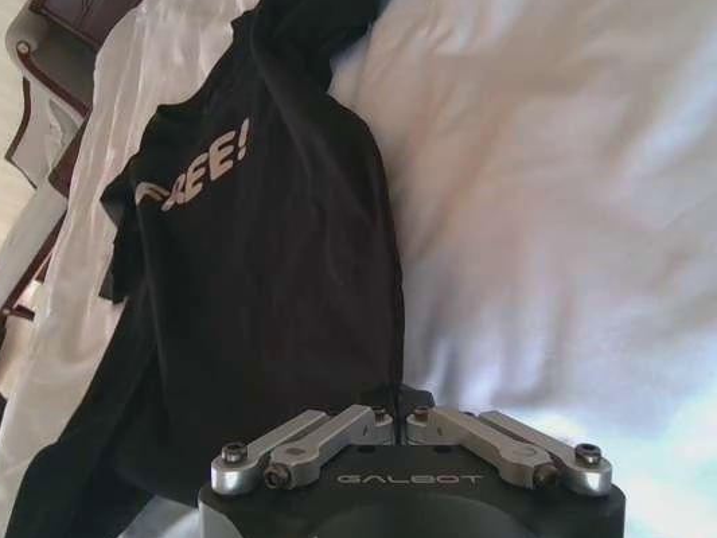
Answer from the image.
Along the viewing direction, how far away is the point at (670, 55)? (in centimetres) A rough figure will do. Around 22 centimetres
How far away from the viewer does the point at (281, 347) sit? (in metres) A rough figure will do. Around 0.34 metres
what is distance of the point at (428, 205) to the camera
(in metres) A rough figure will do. Around 0.29 metres
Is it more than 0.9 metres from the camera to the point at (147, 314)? Nope
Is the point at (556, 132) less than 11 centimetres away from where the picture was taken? Nope
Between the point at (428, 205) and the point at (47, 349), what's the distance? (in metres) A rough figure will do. Around 0.59 metres
